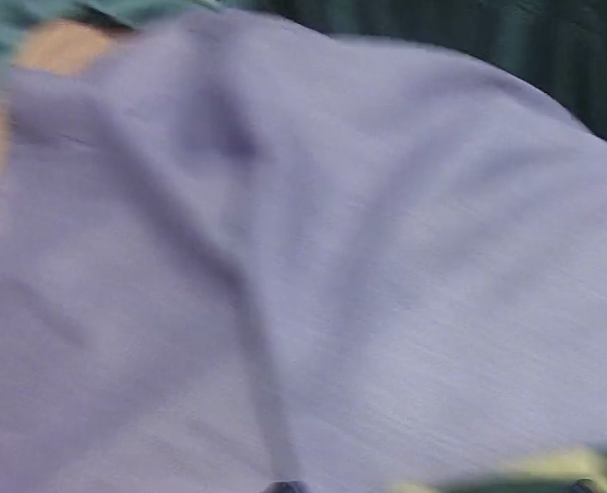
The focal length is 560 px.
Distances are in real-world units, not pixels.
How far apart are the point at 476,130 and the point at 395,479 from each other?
0.583ft

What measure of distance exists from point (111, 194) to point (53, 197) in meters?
0.034

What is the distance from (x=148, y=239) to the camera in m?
0.236

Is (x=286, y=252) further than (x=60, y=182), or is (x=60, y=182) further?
(x=60, y=182)

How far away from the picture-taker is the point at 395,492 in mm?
172

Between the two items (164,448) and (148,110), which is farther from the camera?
(148,110)

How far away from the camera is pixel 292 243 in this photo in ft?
0.692

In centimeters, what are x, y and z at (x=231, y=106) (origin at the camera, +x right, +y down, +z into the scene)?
(-3.4, -6.3, 24.9)

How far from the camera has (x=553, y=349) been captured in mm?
207

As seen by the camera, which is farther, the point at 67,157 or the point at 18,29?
the point at 18,29

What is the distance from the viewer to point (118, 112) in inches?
9.89

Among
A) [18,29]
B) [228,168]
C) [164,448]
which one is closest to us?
[164,448]

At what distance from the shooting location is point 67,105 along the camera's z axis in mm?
254

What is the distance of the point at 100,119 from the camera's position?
0.251 m

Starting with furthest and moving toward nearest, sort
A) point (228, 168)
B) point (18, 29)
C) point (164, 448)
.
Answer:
point (18, 29) > point (228, 168) > point (164, 448)

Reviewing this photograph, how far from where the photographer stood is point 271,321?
0.197 m

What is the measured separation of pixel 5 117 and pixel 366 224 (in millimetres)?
206

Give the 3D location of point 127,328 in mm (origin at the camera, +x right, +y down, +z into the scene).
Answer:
(-73, 30, 222)

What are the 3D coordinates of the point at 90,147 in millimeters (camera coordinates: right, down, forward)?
(-102, -50, 253)

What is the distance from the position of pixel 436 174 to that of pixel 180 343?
0.436 ft

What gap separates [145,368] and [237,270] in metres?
0.053

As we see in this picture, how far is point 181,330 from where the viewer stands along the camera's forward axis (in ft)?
0.716

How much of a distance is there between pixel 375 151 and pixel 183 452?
0.149 metres
